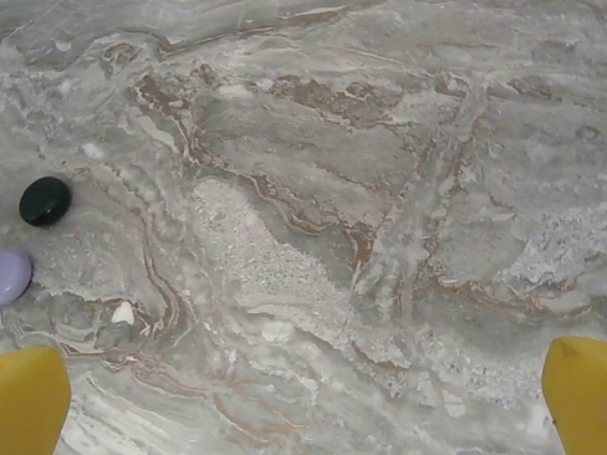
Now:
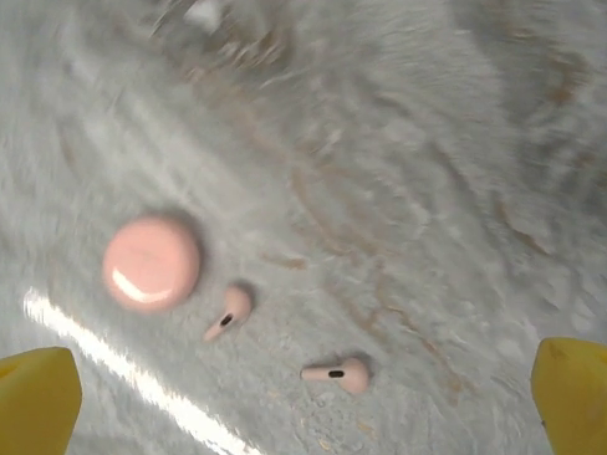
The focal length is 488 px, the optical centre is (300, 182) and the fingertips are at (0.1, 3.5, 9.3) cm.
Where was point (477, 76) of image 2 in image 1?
[305, 269]
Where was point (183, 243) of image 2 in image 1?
out of view
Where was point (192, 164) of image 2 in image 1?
[144, 427]
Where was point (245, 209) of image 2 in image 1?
[191, 443]
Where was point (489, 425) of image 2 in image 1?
out of view
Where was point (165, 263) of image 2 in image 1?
out of view
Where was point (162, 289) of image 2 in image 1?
out of view
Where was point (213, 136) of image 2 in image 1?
[153, 397]
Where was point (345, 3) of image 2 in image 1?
[208, 263]
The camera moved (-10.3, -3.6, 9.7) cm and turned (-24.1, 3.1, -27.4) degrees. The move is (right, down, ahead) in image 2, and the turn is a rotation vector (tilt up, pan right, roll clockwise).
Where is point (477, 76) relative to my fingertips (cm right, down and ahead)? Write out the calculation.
In image 1: (305, 269)
Lens distortion: small
With the camera's turn undone = (305, 269) rotated by (24.1, -3.1, 27.4) degrees = (287, 54)
Shift in x = 287 − 477 = -190 px
Pixels from centre = 287 − 300 = -13 px
Depth = (focal length × move right − pixels from centre × move ahead) / shift = (488 × (-10.3) − (-13) × 9.7) / (-190) = (-5026.4 − (-126.1)) / (-190) = -4900.3 / (-190) = 25.8 cm
Right of the camera = (x − centre x) × depth / focal length = (477 − 300) × 25.8 / 488 = 9.4 cm
Down from the camera = (y − centre y) × depth / focal length = (76 − 182) × 25.8 / 488 = -5.6 cm
Offset = (right, down, depth) − fingertips = (9.4, -5.6, 25.8) − (0.1, 3.5, 9.3) = (9.3, -9.1, 16.5) cm
Between the fingers? no
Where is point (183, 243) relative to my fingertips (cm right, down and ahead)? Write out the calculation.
In image 1: out of view, so can't triangulate
Estimated depth ≈ 24.8 cm
Right of the camera = (x − centre x) × depth / focal length = (183 − 300) × 24.8 / 488 = -5.9 cm
Down from the camera = (y − centre y) × depth / focal length = (243 − 182) × 24.8 / 488 = 3.1 cm
Offset = (right, down, depth) − fingertips = (-5.9, 3.1, 24.8) − (0.1, 3.5, 9.3) = (-6.0, -0.4, 15.5) cm
Between the fingers? no
